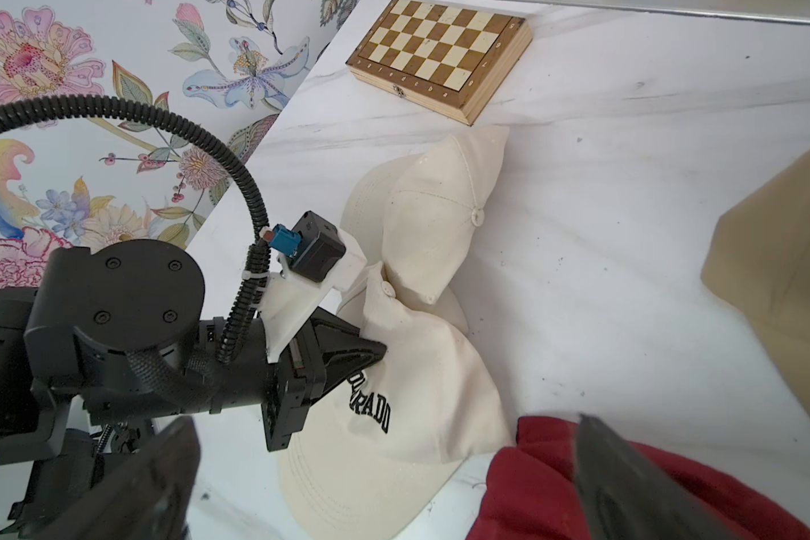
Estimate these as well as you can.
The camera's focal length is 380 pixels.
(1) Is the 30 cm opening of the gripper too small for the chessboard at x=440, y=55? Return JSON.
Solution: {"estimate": false}
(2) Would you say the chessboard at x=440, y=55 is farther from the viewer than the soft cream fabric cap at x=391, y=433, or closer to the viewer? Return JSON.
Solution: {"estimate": "farther"}
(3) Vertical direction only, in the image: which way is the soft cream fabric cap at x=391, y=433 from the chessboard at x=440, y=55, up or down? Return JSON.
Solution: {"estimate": "down"}
